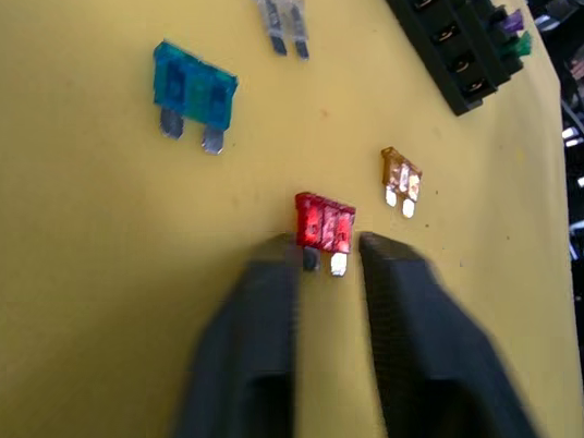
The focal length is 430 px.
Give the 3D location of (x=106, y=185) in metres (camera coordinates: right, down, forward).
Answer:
(-0.033, -0.006, 0.076)

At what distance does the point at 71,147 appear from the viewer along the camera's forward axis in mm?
73

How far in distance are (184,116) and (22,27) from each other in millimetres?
32

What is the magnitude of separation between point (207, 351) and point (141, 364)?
0.050 feet

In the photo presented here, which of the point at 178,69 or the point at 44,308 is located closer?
the point at 44,308

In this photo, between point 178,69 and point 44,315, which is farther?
point 178,69

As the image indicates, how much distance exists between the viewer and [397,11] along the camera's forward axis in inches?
7.39

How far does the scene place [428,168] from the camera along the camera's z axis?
17.1 cm

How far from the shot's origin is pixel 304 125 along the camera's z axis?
0.402ft

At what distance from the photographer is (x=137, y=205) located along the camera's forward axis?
80 millimetres

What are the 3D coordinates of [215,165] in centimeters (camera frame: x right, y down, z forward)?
(-1.7, -1.2, 9.6)

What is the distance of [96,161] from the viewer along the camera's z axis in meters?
0.076

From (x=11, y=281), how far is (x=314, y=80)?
0.328 ft

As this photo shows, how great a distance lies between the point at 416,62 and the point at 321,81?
0.264 feet

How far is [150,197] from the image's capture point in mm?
82

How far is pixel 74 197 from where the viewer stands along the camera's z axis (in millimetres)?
71

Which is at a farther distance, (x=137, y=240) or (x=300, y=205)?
(x=300, y=205)
